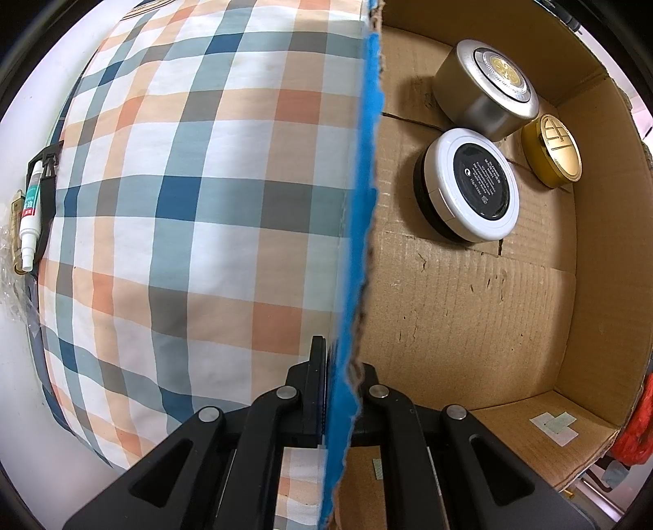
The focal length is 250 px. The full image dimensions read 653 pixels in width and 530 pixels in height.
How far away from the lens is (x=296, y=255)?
0.164 m

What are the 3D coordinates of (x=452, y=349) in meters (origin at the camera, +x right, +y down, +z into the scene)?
(0.095, 0.056, 0.169)

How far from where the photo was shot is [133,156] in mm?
146

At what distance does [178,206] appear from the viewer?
15.3 centimetres

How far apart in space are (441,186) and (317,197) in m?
0.081

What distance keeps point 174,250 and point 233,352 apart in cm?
8.5

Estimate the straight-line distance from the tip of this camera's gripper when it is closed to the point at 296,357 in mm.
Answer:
48

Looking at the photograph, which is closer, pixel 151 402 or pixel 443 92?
pixel 443 92

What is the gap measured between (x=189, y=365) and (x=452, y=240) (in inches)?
8.55

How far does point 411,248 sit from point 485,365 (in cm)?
12.1

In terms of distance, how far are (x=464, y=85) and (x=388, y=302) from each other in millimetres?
167

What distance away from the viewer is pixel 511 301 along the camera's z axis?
0.170m

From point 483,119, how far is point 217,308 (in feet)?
0.779

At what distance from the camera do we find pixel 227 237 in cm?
16.0

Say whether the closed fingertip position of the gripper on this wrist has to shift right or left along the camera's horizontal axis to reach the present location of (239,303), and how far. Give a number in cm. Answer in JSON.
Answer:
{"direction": "left", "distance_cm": 6.0}

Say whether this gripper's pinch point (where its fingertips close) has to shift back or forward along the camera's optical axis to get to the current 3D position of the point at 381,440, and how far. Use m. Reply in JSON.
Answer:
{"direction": "back", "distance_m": 0.064}

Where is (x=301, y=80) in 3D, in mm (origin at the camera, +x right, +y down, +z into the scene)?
(-21, -157, 155)

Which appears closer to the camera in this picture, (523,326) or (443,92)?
(443,92)

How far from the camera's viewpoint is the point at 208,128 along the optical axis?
0.152 metres

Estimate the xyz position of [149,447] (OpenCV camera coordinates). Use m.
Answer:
(-0.185, 0.178, 0.163)

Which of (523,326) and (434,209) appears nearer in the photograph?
(434,209)

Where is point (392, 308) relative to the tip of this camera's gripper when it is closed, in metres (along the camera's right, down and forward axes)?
(0.043, -0.014, 0.033)

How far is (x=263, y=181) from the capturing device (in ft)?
0.523

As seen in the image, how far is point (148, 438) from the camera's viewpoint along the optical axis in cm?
16.3

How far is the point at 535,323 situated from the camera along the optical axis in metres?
0.173
